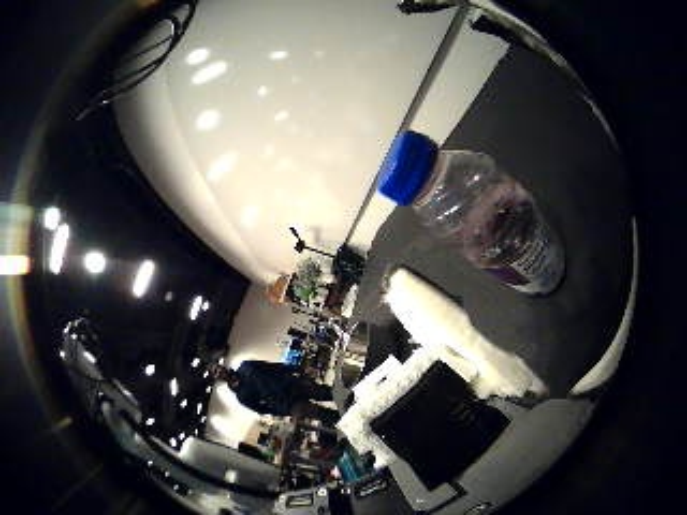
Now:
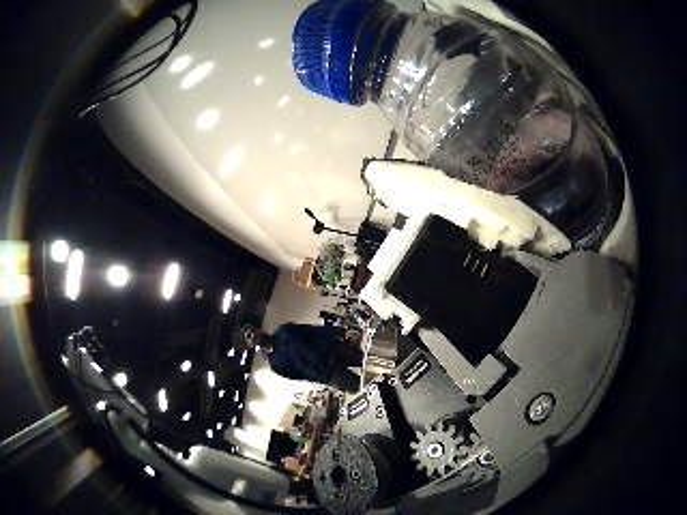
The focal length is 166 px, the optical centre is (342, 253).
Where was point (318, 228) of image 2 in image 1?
[299, 246]
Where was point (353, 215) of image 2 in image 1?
[333, 237]
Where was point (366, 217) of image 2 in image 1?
[345, 239]
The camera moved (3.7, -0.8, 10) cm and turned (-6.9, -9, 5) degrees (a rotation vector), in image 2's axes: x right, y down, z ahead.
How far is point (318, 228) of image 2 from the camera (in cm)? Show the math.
In image 1: (299, 246)
Lens distortion: small
Corrected for the turn = (299, 246) rotated by (6.9, 9, -5) degrees = (324, 229)
Disparity in x = 324 - 318 = 6 px, too small to triangulate
Depth by eye ≈ 127.6 cm
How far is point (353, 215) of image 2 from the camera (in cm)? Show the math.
In image 1: (333, 237)
Lens distortion: small
Corrected for the turn = (333, 237) rotated by (6.9, 9, -5) degrees = (357, 216)
Disparity in x = 357 - 353 = 4 px, too small to triangulate
Depth by eye ≈ 121.0 cm
